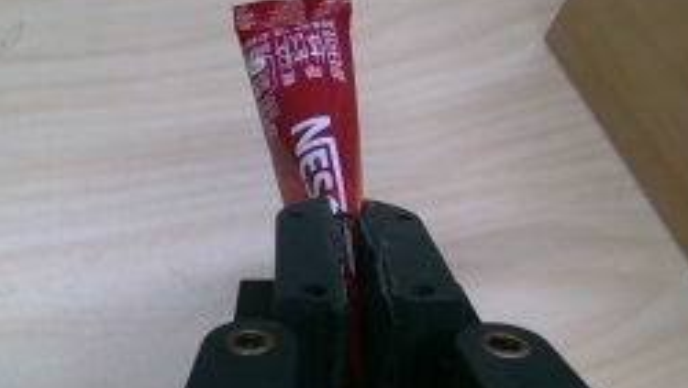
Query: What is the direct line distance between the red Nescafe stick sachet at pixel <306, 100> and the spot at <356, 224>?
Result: about 2.5 cm
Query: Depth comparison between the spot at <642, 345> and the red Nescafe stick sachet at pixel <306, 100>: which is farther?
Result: the spot at <642, 345>
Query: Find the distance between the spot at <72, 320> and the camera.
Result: about 15.6 cm
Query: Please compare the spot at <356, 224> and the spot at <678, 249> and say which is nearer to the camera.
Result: the spot at <356, 224>
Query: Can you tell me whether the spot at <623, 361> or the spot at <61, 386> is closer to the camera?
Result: the spot at <61, 386>
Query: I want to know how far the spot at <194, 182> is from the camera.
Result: about 18.7 cm
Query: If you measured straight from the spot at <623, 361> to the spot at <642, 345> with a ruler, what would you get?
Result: about 0.9 cm
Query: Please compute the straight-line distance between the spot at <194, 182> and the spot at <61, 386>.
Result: about 7.2 cm
